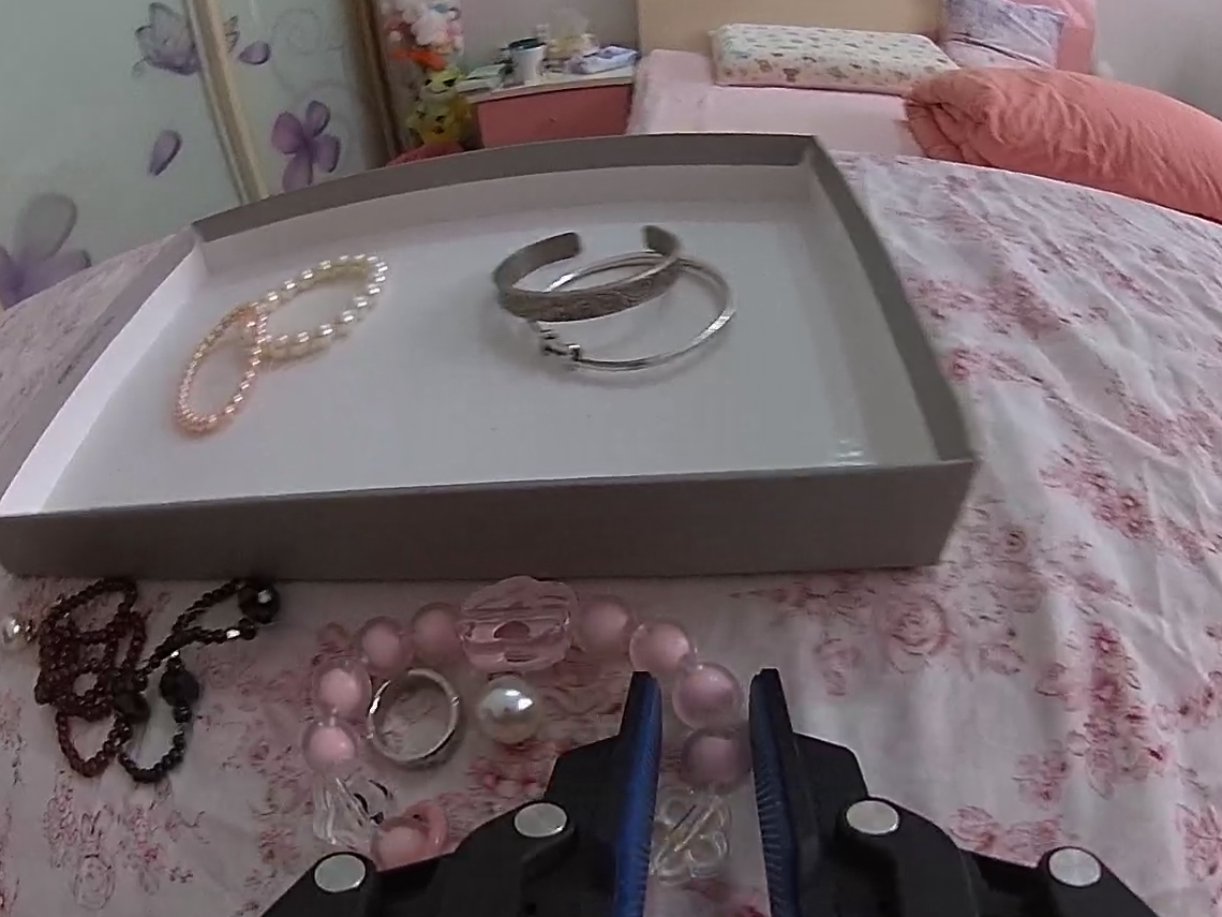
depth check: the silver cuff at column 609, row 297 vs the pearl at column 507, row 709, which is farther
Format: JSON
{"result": "silver cuff"}
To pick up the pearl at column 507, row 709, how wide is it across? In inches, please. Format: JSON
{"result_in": 0.5}
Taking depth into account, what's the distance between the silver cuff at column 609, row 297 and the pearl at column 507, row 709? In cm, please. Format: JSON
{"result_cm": 12.7}
